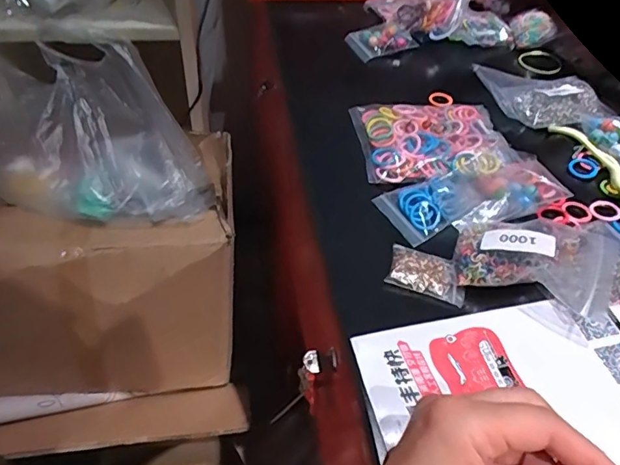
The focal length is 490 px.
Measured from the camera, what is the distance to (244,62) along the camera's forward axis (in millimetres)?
1098

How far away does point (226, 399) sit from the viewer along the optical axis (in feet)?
2.476

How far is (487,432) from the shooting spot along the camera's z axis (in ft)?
0.741

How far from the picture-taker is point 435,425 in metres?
0.231

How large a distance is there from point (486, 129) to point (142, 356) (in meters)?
0.588

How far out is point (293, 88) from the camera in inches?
24.54

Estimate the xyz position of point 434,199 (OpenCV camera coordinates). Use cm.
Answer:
(10.6, -2.8, 41.6)

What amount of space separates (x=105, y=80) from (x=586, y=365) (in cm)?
71.4

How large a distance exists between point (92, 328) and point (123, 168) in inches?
9.38

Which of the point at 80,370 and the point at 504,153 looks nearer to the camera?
the point at 504,153

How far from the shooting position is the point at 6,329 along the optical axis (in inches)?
26.94

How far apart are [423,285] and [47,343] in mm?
591

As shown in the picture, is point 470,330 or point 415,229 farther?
point 415,229

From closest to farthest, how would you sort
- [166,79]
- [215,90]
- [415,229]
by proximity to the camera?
1. [415,229]
2. [166,79]
3. [215,90]

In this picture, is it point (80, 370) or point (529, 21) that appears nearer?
point (529, 21)

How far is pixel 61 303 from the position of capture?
671 millimetres

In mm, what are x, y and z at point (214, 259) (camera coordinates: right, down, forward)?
(-136, 39, 696)

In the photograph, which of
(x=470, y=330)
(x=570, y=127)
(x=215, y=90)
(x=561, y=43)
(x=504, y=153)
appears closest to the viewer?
(x=470, y=330)

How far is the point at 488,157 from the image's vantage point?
45.6cm

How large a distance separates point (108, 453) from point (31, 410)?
300 millimetres

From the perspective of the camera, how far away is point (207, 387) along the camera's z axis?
0.798m

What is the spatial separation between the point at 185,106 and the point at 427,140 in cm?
45.5

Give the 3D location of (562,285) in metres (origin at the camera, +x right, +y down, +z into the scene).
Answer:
(0.184, 0.039, 0.362)
